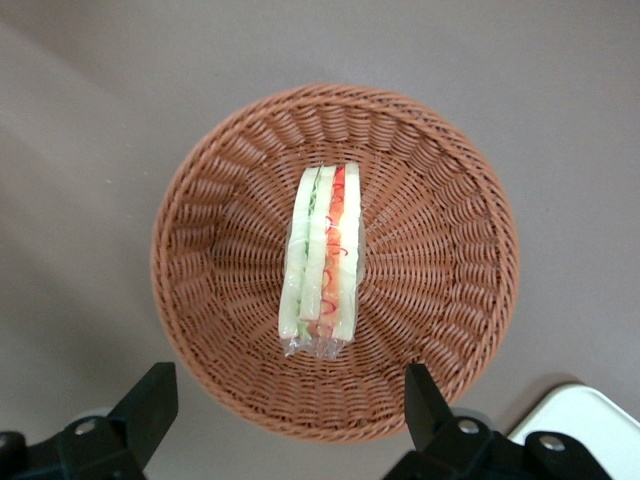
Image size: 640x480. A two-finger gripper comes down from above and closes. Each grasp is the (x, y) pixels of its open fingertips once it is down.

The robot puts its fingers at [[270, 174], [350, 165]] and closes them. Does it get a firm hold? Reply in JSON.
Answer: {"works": false, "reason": "finger_hits_object"}

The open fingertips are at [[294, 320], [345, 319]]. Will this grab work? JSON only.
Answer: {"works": false, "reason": "too_narrow"}

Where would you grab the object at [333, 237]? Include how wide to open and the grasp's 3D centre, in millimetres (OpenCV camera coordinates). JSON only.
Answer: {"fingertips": [[272, 278], [368, 270]], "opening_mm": 66, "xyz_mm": [-2, 20, 264]}

